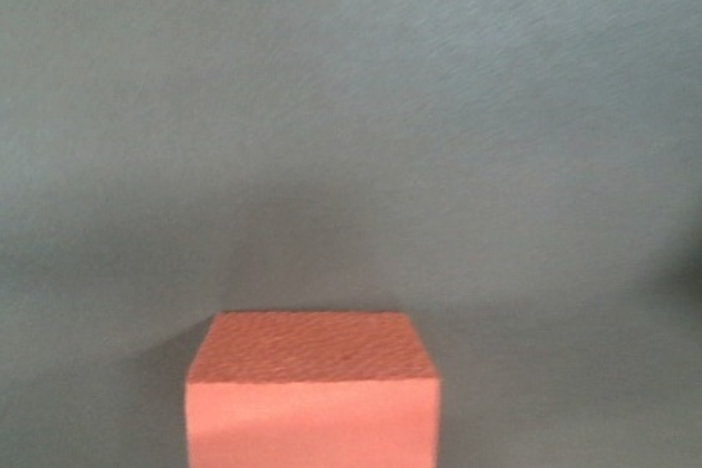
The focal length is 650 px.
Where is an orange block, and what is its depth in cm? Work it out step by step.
Position in the image: (313, 458)
Opposite edges: (188, 459), (435, 459)
Apparent span = 435 − 188 = 247 px
Physical span ≈ 6.0 cm
Depth = focal length × physical span / apparent span = 650 × 6.0 / 247 = 15.8 cm
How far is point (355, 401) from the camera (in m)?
0.156
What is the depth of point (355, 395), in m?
0.156
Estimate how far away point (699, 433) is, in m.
0.225
